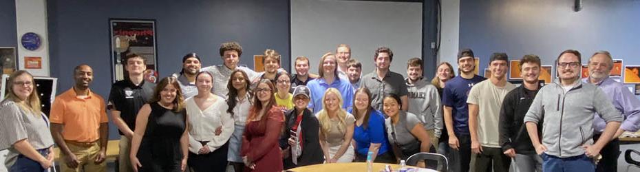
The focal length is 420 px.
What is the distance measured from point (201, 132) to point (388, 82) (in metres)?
1.70

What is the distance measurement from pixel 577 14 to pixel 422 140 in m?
4.90

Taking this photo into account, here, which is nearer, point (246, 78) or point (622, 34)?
point (246, 78)

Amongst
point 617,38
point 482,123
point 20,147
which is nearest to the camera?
point 20,147

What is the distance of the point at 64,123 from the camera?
11.3 ft

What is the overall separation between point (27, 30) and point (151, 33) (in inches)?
53.2

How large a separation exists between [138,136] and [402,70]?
4.12 metres

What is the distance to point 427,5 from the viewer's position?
20.6ft

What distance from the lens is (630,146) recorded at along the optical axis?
20.5 feet

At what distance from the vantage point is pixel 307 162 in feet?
10.8

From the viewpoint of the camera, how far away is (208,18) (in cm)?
558

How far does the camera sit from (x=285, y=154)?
3.35 metres

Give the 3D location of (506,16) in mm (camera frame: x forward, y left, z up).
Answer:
(6504, -2892, 1071)

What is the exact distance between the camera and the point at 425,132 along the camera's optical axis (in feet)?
11.3

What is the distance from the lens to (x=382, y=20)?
6129 mm

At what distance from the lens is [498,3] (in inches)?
254

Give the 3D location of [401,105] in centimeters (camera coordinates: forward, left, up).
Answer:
(368, -71, -17)

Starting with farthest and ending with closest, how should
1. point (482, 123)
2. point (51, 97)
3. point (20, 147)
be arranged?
point (51, 97) > point (482, 123) > point (20, 147)

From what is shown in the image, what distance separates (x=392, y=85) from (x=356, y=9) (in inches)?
96.3

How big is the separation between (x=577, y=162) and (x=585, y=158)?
0.20ft

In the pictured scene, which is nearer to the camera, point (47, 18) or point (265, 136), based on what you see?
point (265, 136)

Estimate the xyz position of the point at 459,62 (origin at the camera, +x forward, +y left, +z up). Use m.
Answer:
(3.83, -1.27, 0.22)

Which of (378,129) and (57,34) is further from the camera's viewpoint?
(57,34)
